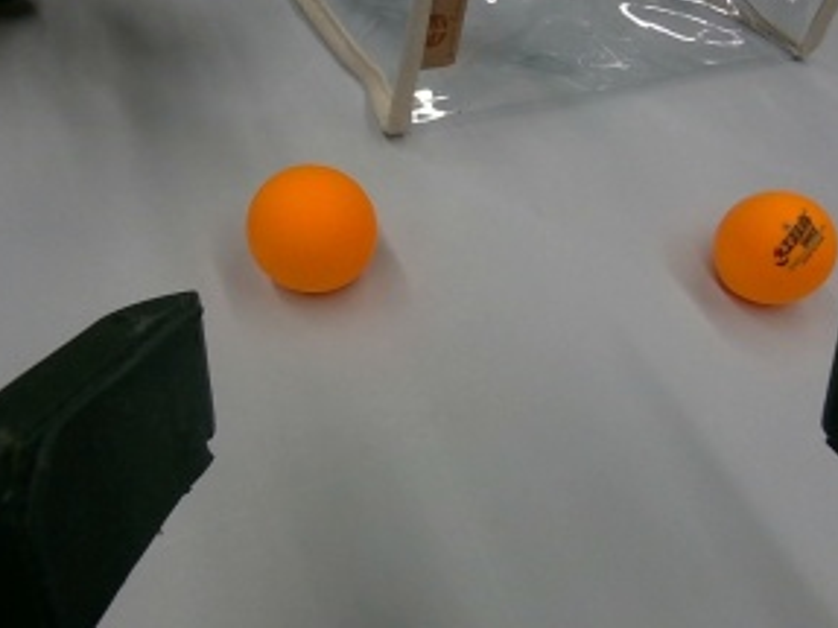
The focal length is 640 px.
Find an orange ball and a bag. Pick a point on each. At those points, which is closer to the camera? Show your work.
Orange ball: at (310, 226), depth ≈ 18.5 cm
Bag: at (684, 10), depth ≈ 35.9 cm
Comparison: 18.5 < 35.9
Answer: orange ball
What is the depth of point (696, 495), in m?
0.18
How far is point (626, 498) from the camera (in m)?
0.18
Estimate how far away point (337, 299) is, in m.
0.21
